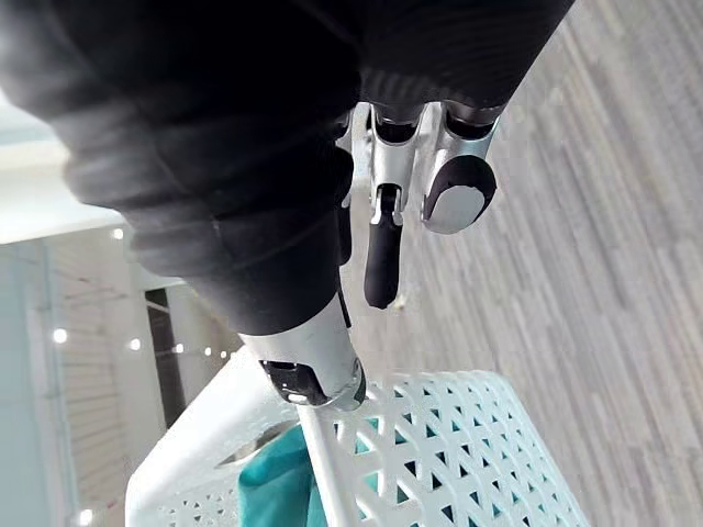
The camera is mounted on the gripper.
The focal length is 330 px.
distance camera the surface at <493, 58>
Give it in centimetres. 6.3 centimetres
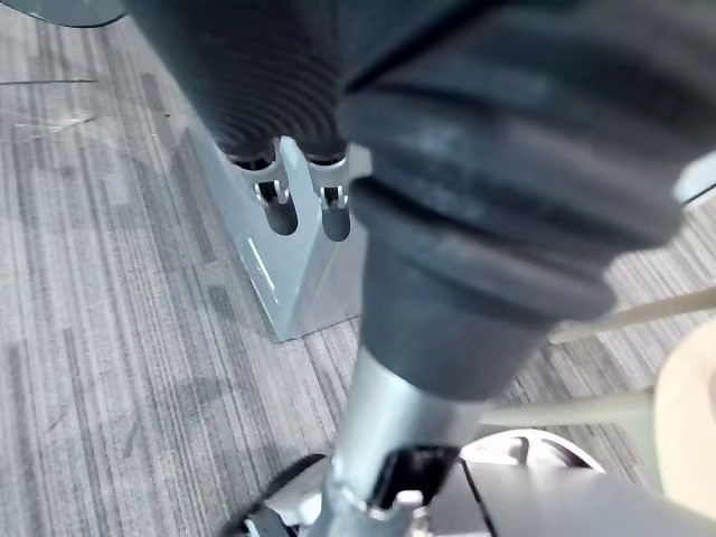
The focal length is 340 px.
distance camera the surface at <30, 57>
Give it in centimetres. 66.8 centimetres
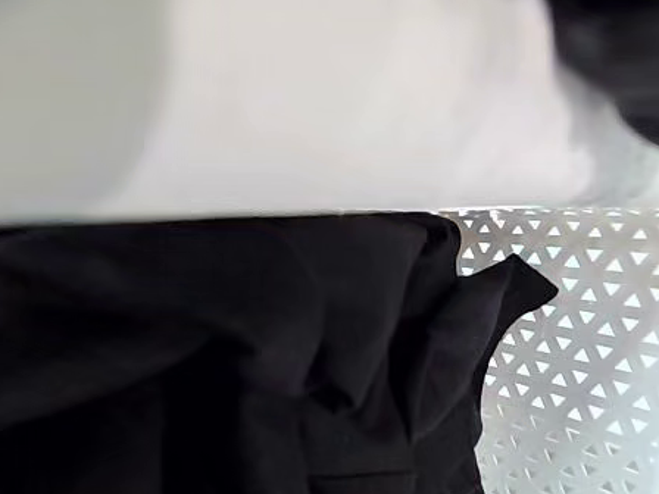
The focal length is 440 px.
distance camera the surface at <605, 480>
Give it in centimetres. 19.1 centimetres
